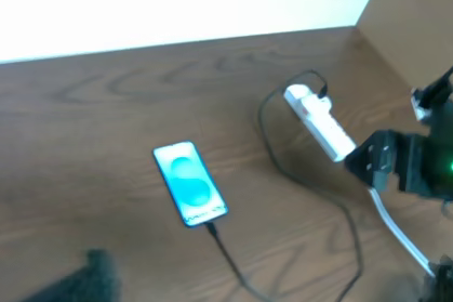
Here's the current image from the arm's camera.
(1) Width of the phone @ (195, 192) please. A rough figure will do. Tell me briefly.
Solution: About 72 mm across.
